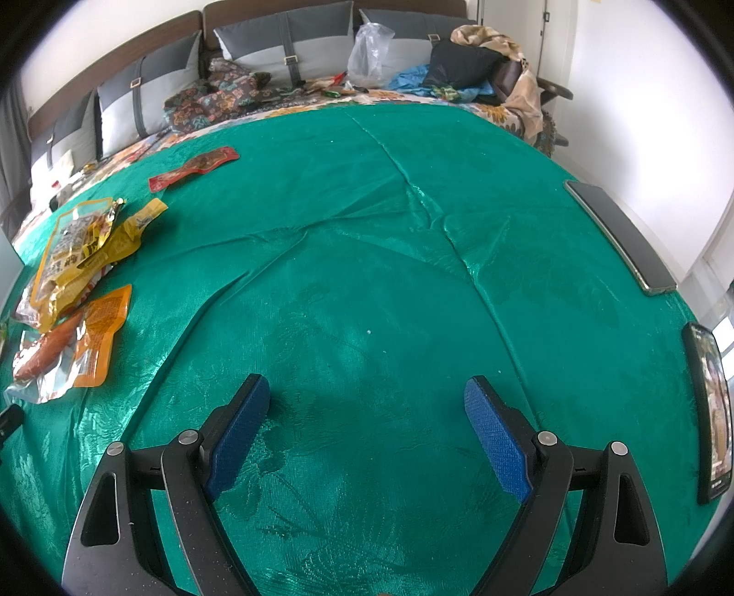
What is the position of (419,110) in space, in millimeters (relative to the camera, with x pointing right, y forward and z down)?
(91, 402, -322)

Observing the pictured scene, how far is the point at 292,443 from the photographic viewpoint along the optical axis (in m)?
0.102

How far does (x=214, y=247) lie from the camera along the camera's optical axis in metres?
0.178

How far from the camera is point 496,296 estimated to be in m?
0.151

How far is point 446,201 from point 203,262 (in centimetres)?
18.7

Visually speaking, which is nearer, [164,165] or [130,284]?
[130,284]

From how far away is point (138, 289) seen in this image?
155 millimetres

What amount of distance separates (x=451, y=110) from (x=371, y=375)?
1.643 feet

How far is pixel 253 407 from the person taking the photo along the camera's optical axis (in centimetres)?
9.4

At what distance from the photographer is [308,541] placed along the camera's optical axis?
7.6 centimetres

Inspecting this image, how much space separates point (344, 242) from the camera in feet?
0.584

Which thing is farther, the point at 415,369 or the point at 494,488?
the point at 415,369

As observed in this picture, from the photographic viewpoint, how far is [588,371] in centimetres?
11.8

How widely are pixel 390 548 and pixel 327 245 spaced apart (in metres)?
0.166

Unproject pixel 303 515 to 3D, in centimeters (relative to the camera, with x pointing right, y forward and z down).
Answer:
(-2.4, 8.3, 8.3)

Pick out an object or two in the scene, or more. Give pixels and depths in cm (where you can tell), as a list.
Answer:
- plastic bag [372, 55]
- red pack [197, 168]: 25.9 cm

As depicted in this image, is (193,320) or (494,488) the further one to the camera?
(193,320)

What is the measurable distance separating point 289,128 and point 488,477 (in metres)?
0.435
